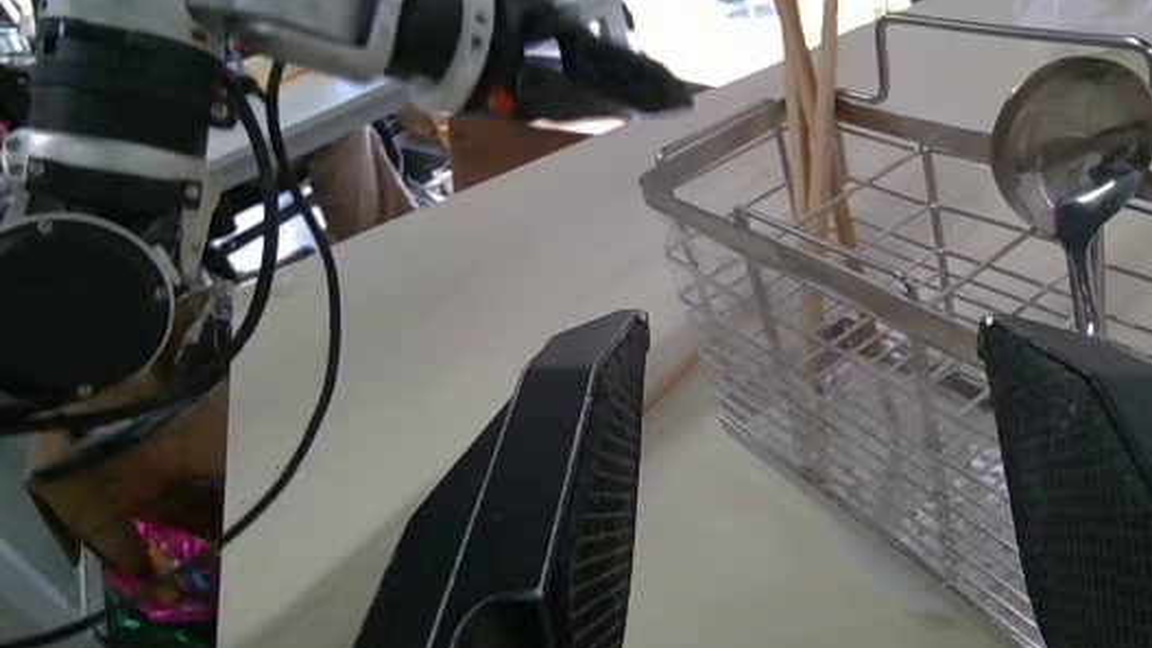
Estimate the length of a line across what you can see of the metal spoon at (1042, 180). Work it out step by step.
Actual size ≈ 3.9 cm
Edges: (991, 166), (1123, 204)
Size in pixels = sqrt((1123 - 991)^2 + (204 - 166)^2) = 137 px
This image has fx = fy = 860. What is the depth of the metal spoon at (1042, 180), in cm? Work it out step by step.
Distance = focal length * actual size / size in pixels = 860 * 3.9 / 137 = 24.5 cm
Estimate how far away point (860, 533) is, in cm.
32.9
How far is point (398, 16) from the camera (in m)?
0.338
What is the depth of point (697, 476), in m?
0.382
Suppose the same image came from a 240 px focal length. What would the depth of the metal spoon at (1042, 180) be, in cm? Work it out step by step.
Distance = focal length * actual size / size in pixels = 240 * 3.9 / 137 = 6.8 cm
